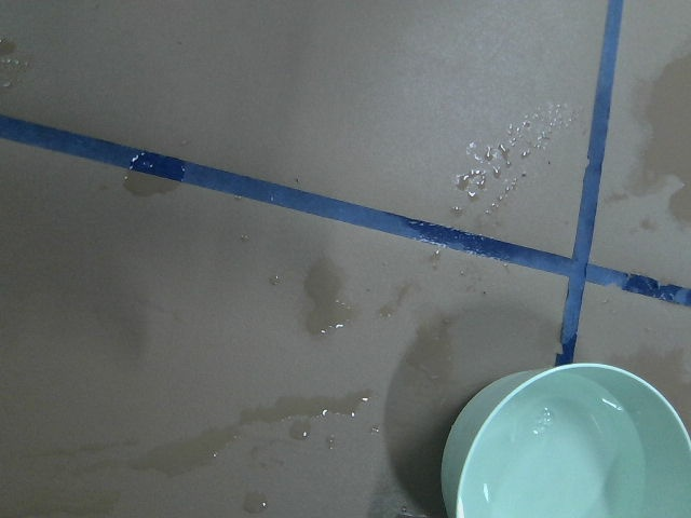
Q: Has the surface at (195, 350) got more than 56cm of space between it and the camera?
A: no
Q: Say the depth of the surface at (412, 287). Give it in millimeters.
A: 248mm
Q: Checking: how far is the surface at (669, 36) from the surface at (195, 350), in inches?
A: 12.4in
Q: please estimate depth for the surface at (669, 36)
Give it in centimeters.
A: 29.1cm
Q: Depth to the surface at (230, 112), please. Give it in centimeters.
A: 23.4cm
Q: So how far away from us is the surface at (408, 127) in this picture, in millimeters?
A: 252mm
